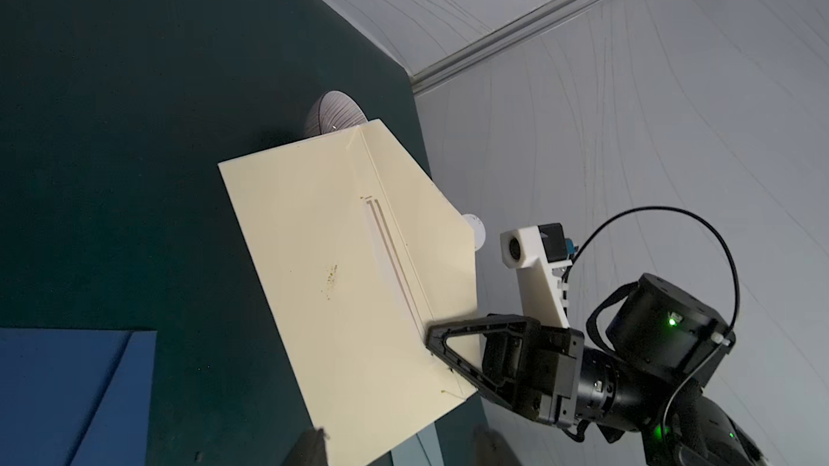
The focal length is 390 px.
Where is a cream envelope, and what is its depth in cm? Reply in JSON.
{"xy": [357, 236], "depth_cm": 28.8}
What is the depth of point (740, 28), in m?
0.614
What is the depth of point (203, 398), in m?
0.287
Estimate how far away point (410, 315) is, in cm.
29.1
